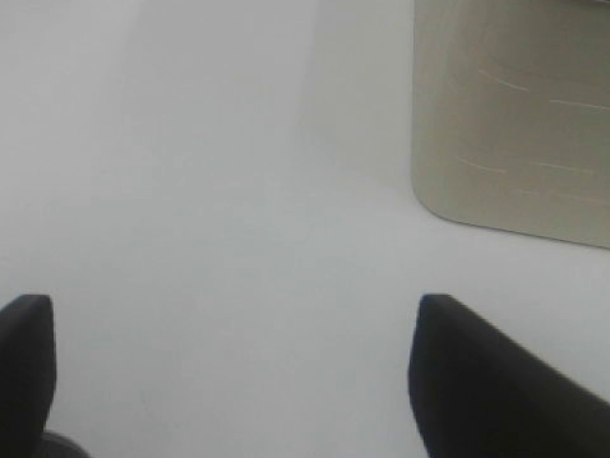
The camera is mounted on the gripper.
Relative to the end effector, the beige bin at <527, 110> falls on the right.
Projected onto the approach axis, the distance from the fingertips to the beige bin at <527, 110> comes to 8.7 in.
